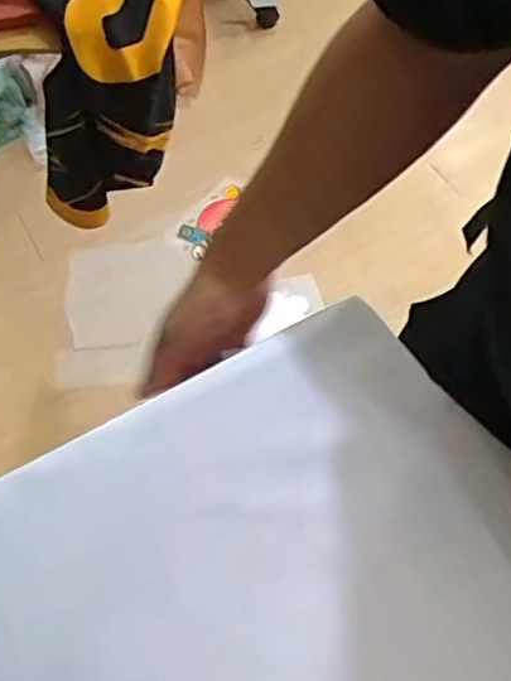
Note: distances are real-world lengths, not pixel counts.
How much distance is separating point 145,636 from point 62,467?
4.37 inches

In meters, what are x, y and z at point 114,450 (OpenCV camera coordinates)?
(-0.090, 0.070, 0.482)

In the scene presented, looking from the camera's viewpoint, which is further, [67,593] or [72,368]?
[72,368]

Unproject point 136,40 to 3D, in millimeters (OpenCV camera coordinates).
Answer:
(-123, -309, 732)

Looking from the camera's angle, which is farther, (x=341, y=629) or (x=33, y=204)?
(x=33, y=204)

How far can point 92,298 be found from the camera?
5.019 ft

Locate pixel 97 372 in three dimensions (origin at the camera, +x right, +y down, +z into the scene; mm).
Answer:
(-303, 60, 1428)

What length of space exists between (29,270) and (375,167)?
1214 mm

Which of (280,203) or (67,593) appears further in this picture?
(280,203)

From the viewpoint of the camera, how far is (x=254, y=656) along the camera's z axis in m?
0.45

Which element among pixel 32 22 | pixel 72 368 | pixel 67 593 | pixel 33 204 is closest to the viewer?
pixel 67 593

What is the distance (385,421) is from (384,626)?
4.83 inches

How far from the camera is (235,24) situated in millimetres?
2116

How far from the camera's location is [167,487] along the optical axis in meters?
0.48

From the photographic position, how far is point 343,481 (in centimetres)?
49.2

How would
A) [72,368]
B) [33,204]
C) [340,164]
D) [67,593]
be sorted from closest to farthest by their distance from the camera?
[67,593], [340,164], [72,368], [33,204]

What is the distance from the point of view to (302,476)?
0.49 metres

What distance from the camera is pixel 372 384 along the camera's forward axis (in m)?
0.51

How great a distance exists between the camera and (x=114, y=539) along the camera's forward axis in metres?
0.46

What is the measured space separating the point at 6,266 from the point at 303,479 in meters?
1.26

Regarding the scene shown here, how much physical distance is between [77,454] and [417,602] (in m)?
0.23

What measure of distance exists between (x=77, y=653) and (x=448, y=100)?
405mm

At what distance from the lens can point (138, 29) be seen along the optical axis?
731 millimetres
